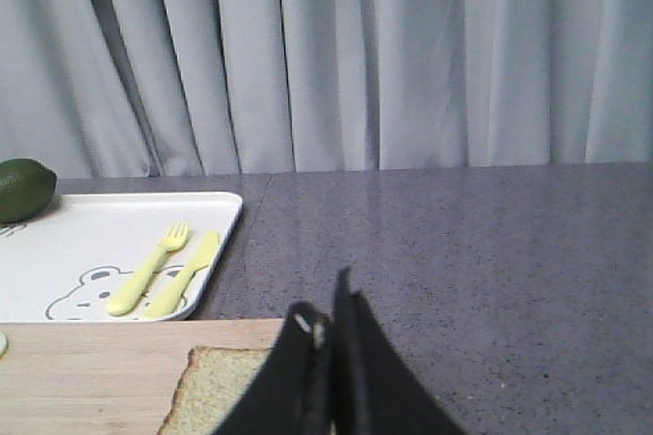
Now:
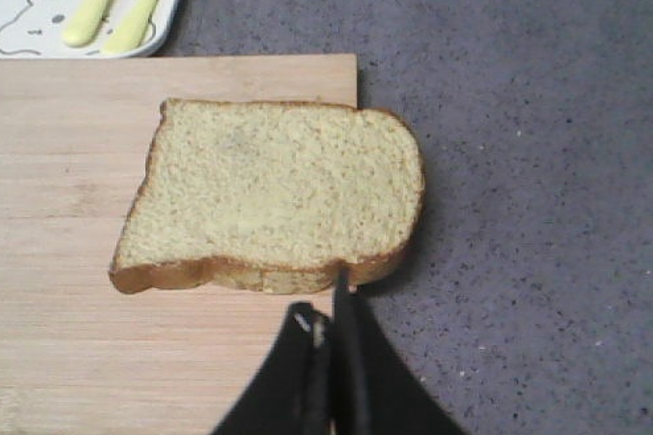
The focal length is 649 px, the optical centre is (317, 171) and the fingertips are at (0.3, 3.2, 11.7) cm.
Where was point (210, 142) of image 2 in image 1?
[230, 380]
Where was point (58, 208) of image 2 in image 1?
out of view
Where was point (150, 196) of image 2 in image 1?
[174, 424]
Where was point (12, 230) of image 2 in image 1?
out of view
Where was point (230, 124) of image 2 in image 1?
[248, 367]
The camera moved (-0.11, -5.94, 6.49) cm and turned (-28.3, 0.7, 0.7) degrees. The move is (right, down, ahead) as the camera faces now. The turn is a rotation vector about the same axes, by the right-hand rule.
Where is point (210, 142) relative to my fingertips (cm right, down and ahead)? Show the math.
Match in image 1: (230, 380)
Lens distortion: small
Corrected for the turn = (230, 380) rotated by (28.3, -0.7, -0.7) degrees = (225, 52)
Shift in y = 52 − 142 = -90 px
Pixels from centre = 52 − 171 = -119 px
Depth = (focal length × move down − pixels from centre × move ahead) ÷ shift = (649 × (-5.94) − (-119) × 6.49) ÷ (-90) = (-3855.06 − (-772.31)) ÷ (-90) = -3082.75 ÷ (-90) = 34.3 cm
Right of the camera = (x − centre x) × depth ÷ focal length = (210 − 317) × 34.3 ÷ 649 = -5.7 cm
Down from the camera = (y − centre y) × depth ÷ focal length = (142 − 171) × 34.3 ÷ 649 = -1.5 cm
From the fingertips = (right, down, depth) − fingertips = (-5.7, -1.5, 34.3) − (0.3, 3.2, 11.7) = (-6.0, -4.7, 22.6) cm
If I closed now, would that point be between the fingertips? no
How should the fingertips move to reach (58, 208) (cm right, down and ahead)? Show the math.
Match in image 1: out of view, so can't triangulate
Depth by eye ≈ 34.1 cm
Right of the camera = (x − centre x) × depth ÷ focal length = (58 − 317) × 34.1 ÷ 649 = -13.6 cm
Down from the camera = (y − centre y) × depth ÷ focal length = (208 − 171) × 34.1 ÷ 649 = 1.9 cm
From the fingertips = (right, down, depth) − fingertips = (-13.6, 1.9, 34.1) − (0.3, 3.2, 11.7) = (-13.9, -1.3, 22.4) cm
If I closed now, would that point be between the fingertips? no
